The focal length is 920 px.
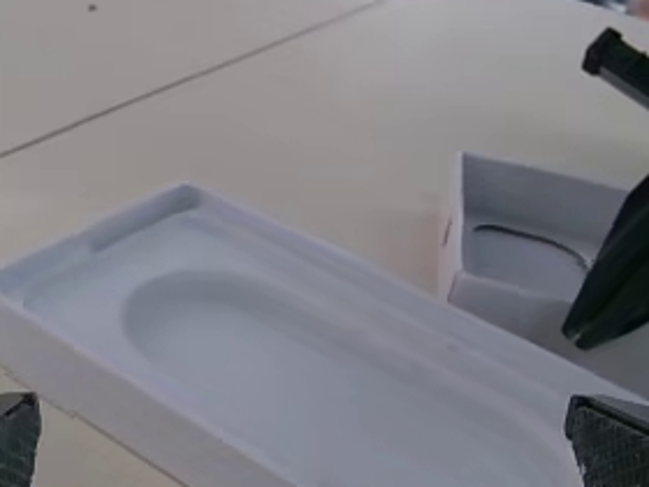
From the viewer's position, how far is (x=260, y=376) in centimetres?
24.0

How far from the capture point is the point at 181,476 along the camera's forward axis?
0.202 m

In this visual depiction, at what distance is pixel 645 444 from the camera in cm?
8.9

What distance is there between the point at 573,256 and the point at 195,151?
147 millimetres

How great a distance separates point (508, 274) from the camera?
12.81 inches

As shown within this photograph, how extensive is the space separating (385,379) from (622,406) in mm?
153

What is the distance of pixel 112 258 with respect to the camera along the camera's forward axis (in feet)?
0.846

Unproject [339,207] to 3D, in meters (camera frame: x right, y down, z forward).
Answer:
(0.005, -0.013, 0.341)

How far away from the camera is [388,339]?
25.7 cm

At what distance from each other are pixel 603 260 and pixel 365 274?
6.5cm

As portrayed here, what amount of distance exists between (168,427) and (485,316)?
11.2cm

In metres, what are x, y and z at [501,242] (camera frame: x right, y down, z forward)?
(0.064, 0.000, 0.344)

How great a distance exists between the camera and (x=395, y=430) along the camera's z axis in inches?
9.16

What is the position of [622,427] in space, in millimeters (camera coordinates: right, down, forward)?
(30, 19, 94)

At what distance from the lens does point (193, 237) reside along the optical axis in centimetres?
27.8

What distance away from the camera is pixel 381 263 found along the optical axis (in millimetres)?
315
